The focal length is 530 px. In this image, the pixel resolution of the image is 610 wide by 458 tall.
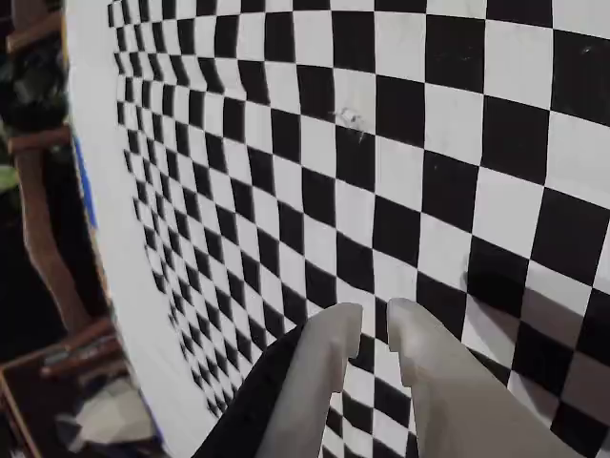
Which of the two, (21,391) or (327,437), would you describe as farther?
(21,391)

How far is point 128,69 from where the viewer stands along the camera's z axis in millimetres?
335

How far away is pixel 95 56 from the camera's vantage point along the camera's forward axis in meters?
0.39

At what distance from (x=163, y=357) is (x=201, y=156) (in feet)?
1.01

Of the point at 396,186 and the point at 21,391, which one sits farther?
the point at 21,391

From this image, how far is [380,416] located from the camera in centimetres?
21.5

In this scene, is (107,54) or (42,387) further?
(42,387)

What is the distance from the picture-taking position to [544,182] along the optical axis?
0.405ft

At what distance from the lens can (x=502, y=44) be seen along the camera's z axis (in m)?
0.12

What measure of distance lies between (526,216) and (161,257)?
0.32 m

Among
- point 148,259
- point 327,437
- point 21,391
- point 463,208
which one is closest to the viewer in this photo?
point 463,208

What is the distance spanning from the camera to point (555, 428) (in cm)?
14.1

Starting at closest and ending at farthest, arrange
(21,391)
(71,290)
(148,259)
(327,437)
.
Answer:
(327,437), (148,259), (71,290), (21,391)

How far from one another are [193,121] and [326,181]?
11.0 cm

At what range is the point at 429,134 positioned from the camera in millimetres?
148

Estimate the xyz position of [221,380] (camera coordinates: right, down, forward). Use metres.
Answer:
(-0.091, 0.116, 0.369)

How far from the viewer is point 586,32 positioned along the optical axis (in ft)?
0.33

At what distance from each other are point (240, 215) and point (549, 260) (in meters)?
0.17

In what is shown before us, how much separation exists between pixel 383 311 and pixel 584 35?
124 millimetres

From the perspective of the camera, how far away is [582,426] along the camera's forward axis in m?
0.13

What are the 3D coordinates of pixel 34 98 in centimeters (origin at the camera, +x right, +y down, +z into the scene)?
(-63.0, -25.9, 85.9)

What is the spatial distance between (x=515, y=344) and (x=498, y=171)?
0.05 meters

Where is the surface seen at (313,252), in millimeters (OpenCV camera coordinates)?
(-12, 11, 214)
